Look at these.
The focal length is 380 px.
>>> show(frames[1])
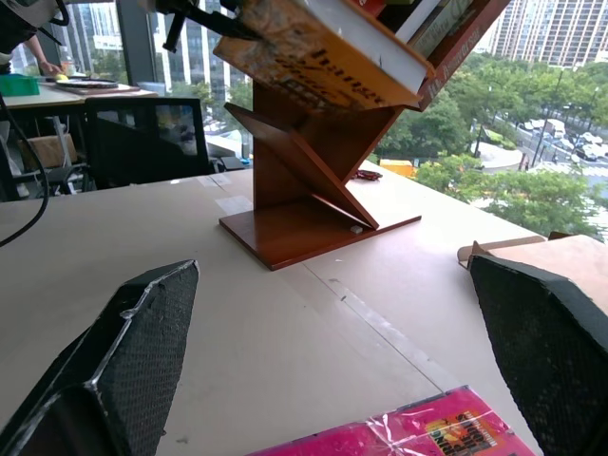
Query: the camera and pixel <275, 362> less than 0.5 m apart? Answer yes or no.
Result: Yes.
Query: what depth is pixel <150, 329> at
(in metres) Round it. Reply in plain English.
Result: 0.07 m.
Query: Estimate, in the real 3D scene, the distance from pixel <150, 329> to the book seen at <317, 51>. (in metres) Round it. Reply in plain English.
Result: Straight line: 0.30 m.
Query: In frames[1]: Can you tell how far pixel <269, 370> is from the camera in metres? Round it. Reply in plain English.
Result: Approximately 0.31 m.
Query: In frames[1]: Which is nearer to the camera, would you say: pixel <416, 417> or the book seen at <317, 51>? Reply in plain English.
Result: Pixel <416, 417> sits closer.
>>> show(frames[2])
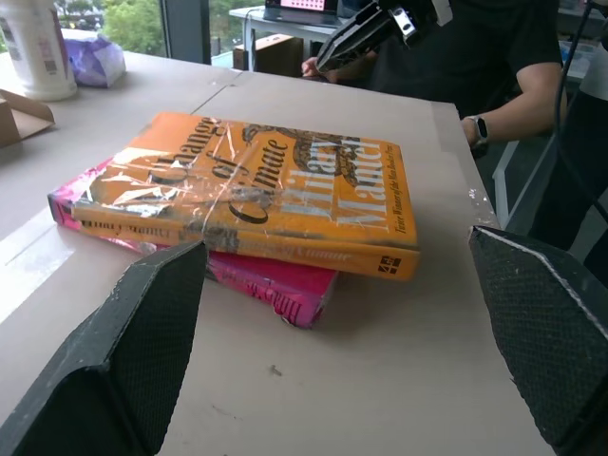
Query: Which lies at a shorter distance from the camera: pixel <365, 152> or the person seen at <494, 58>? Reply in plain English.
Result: It's pixel <365, 152>.
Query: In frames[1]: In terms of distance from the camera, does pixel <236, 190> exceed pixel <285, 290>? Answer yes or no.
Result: Yes.
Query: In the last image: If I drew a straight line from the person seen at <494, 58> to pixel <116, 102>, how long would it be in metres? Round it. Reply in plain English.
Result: That's roughly 0.76 m.
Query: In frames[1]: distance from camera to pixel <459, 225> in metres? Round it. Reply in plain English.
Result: Around 0.60 m.
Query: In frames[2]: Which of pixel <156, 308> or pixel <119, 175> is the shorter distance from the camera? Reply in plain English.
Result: I'd say pixel <156, 308>.
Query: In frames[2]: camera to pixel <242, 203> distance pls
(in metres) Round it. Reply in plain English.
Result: Somewhere near 0.24 m.
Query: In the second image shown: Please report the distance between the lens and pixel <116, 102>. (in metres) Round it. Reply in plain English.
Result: It's roughly 0.50 m from the lens.
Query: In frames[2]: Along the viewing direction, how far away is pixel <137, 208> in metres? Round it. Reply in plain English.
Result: The camera is 0.24 m from pixel <137, 208>.
